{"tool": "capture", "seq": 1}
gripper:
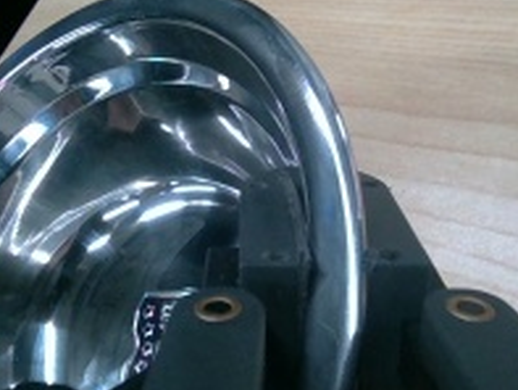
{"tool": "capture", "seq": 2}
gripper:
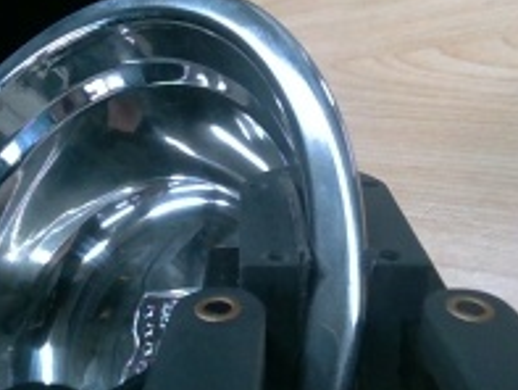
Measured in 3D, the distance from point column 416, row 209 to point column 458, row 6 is 11 cm.
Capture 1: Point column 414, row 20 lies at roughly 19 cm from the camera.
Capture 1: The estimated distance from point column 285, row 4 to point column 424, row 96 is 10 cm.
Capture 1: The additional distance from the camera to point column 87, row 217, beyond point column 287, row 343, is 9 cm.
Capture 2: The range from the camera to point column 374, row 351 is 8 cm.
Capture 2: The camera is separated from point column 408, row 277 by 8 cm.
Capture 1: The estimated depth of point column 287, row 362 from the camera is 7 cm.
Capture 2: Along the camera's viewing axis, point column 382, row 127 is 25 cm out.
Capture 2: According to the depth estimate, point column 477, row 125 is 22 cm from the camera.
